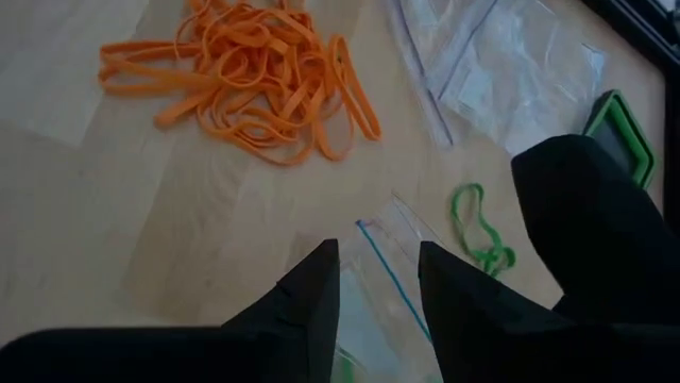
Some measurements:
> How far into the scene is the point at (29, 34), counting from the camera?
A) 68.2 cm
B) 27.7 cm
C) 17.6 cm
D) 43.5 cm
C
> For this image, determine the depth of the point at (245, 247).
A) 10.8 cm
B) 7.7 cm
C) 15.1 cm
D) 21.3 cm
D
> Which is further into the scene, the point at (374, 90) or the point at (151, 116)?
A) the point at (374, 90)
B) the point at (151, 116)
A
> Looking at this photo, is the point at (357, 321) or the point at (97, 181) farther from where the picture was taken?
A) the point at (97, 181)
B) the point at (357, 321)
B
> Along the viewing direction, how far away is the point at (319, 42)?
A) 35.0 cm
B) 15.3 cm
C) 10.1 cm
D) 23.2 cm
D
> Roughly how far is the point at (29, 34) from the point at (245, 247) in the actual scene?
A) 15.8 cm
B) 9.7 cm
A
